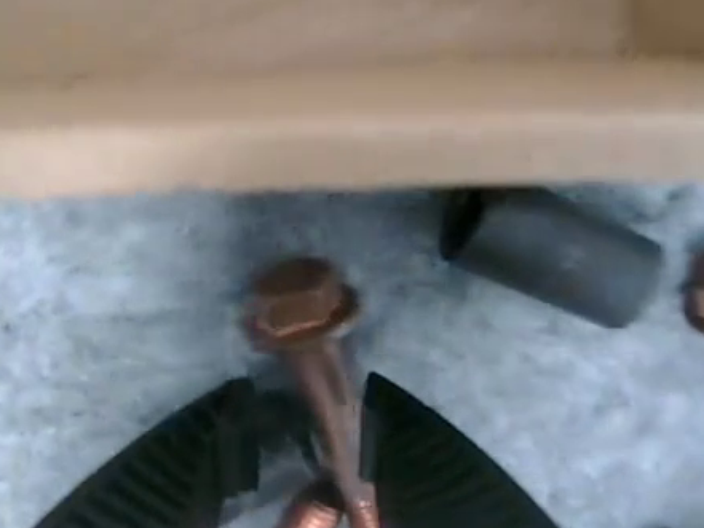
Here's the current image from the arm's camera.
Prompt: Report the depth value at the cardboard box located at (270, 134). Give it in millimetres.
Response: 59 mm

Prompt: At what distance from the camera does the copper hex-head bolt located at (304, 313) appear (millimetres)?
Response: 123 mm

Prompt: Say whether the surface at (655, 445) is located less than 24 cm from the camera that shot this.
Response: yes

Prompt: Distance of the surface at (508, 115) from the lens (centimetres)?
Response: 6.2 cm

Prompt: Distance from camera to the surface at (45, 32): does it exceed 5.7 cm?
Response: yes

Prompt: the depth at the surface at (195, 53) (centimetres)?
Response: 12.0 cm

